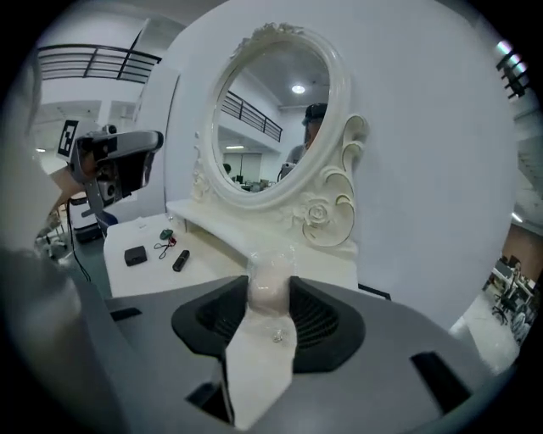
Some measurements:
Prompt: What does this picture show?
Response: A fisheye view of a white dressing table with an oval mirror and a few small dark items on it, in a large indoor space with a gripper in the foreground.

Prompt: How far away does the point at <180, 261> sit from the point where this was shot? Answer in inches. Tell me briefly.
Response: Close to 11 inches.

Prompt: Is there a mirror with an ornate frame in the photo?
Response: Yes, there is an oval mirror with a decorative white frame.

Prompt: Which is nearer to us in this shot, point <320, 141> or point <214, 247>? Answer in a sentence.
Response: Point <320, 141> is the nearer one.

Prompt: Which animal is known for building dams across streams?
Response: The beaver

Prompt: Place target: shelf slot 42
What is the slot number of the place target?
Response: Slot 42

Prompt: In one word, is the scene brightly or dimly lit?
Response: Brightly

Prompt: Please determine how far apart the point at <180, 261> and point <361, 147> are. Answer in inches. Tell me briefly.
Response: About 20 inches.

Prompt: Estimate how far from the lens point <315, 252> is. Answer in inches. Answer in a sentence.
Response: I'd say 12 inches.

